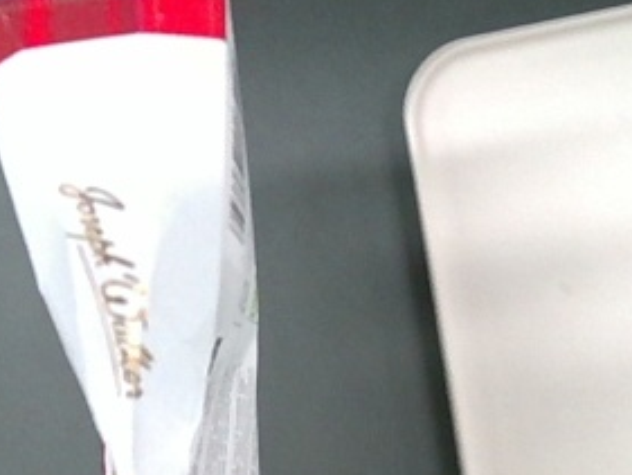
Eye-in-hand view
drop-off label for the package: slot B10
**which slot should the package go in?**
the package should go in slot B10.

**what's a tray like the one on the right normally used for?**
it's normally used for holding or carrying things.

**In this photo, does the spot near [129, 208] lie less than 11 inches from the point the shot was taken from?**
yes

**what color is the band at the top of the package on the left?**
the band at the top is red.

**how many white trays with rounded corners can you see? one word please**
one

